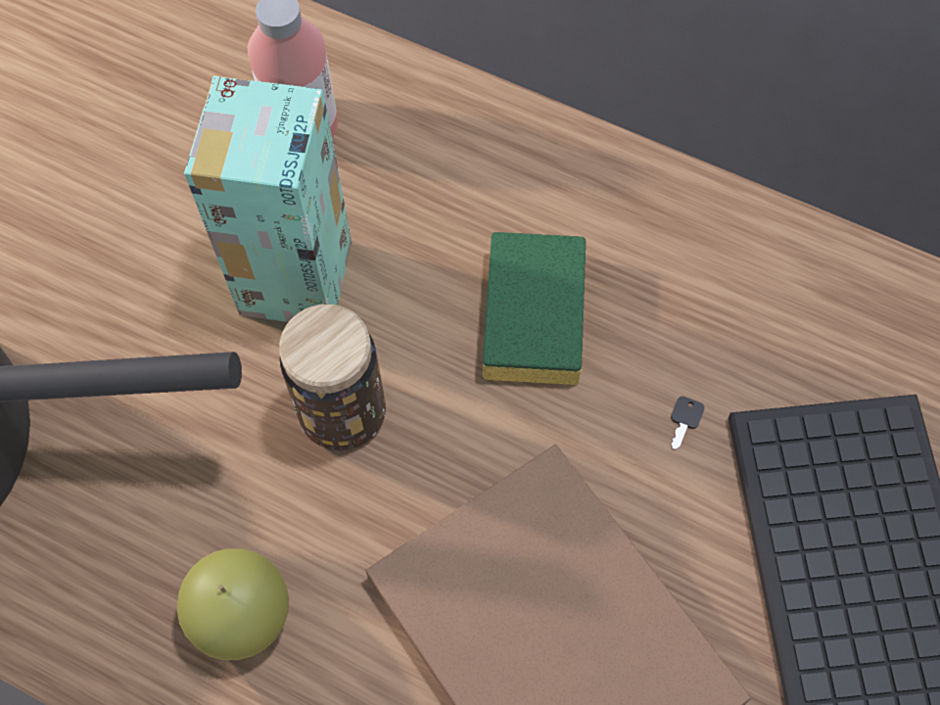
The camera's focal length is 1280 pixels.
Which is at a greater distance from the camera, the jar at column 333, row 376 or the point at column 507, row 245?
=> the point at column 507, row 245
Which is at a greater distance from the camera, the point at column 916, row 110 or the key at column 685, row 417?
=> the point at column 916, row 110
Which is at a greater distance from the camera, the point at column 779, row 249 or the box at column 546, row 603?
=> the point at column 779, row 249
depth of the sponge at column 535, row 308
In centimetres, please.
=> 89 cm
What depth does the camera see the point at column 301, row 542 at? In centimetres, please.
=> 86 cm
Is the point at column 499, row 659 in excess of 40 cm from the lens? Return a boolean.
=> true
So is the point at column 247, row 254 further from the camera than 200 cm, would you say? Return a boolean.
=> false
